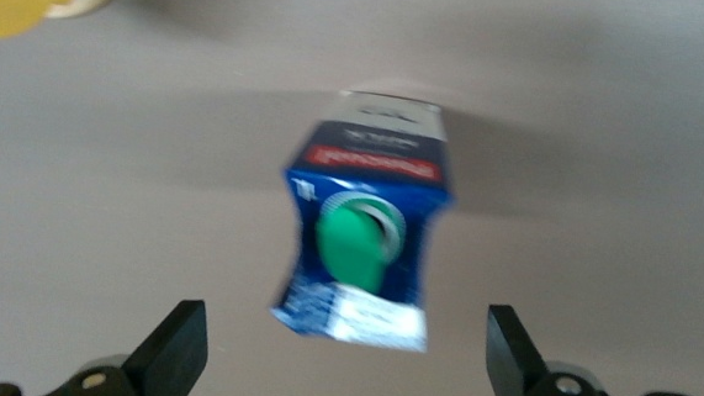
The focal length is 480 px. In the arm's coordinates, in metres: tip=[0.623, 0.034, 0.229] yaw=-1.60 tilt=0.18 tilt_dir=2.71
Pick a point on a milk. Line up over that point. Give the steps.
Milk: pixel (366, 218)
Spot straight below the gripper: (355, 290)
Offset right in the image ≈ 0.004 m
Offset up in the image ≈ 0.027 m
Image right, in the arm's axes = (cos(yaw), sin(yaw)) = (cos(-1.60), sin(-1.60)) = (-0.029, -1.000)
Image up, in the arm's axes = (-sin(yaw), cos(yaw)) = (1.000, -0.029)
Move = offset right × image right + offset up × image up = 0.004 × (-0.029, -1.000) + 0.027 × (1.000, -0.029) = (0.027, -0.005) m
New position = tip + move = (0.623, 0.034) + (0.027, -0.005) = (0.650, 0.029) m
Distance to move = √(0.027² + (-0.005)²) = 0.027 m
Lined up before the move (within 0.02 m)? 0.027 ≥ 0.02, so no
